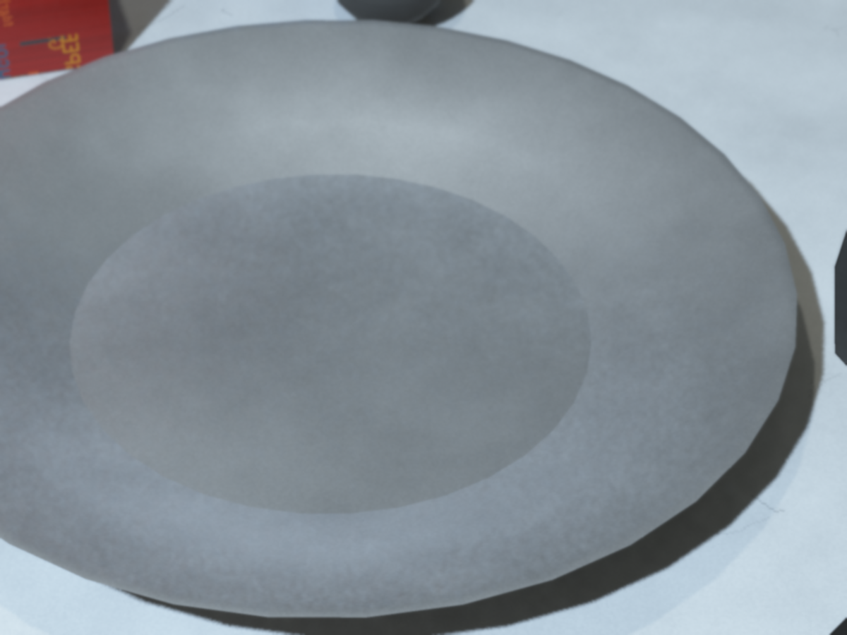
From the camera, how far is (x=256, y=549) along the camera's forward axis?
442 mm

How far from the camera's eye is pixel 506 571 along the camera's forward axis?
423 millimetres

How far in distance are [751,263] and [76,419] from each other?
0.171 meters

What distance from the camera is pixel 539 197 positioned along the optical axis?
54.7cm

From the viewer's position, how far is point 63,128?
550mm

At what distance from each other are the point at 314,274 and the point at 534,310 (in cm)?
5.8

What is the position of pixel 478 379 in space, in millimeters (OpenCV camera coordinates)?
(14, 15, 496)

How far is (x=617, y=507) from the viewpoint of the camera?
0.441 m

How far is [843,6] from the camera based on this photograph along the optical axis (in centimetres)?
63.9

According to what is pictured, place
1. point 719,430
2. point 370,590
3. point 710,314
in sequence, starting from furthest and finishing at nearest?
point 710,314, point 719,430, point 370,590

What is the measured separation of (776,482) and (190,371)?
0.144 m

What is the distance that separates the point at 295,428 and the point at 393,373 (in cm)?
3.1

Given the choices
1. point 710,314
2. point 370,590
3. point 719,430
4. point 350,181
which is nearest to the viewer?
point 370,590

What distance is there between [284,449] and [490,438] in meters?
0.049

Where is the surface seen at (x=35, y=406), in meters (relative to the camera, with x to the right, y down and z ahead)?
(-0.092, 0.021, 0.480)

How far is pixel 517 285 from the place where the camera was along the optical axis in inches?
20.62

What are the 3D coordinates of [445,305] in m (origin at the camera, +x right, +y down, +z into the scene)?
(0.006, -0.003, 0.517)

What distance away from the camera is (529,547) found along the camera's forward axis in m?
0.433

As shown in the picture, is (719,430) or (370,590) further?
(719,430)

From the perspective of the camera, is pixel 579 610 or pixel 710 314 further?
pixel 710 314

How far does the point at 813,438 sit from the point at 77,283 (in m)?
0.190

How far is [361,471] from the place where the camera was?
470 mm

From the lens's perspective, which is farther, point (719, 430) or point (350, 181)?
point (350, 181)
